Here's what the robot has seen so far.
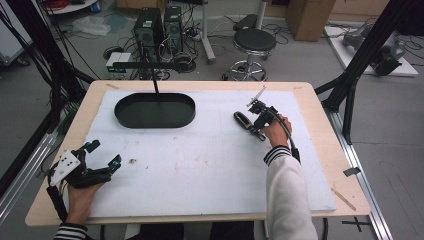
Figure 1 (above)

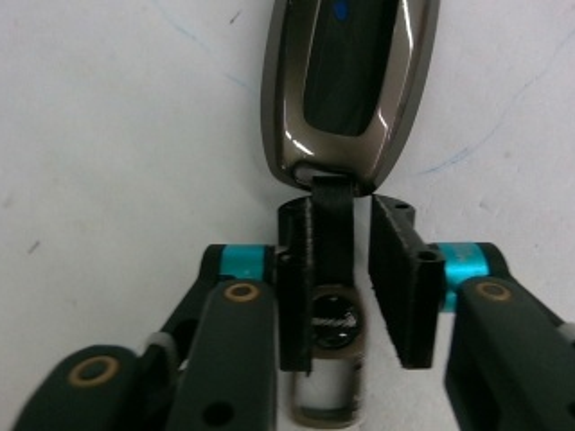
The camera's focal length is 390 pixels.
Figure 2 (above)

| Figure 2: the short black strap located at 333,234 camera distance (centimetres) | 8.4 |
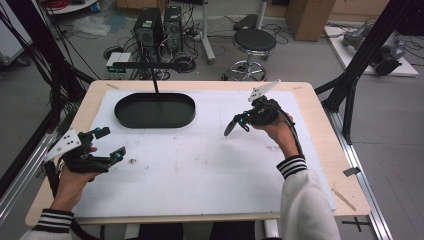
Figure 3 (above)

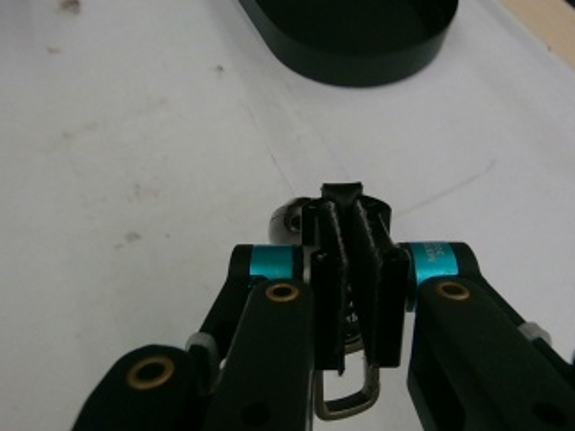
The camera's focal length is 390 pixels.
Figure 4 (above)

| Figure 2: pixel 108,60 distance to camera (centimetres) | 11.1 |
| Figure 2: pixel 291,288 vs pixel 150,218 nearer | pixel 291,288 |
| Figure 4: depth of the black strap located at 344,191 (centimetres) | 11.9 |
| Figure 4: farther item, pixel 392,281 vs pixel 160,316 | pixel 160,316 |
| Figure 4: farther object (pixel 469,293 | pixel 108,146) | pixel 108,146 |
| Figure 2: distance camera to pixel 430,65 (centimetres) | 10.8 |
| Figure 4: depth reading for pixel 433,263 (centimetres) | 8.2 |
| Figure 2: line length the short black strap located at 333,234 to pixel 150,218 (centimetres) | 5.7 |
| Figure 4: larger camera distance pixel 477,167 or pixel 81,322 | pixel 477,167 |
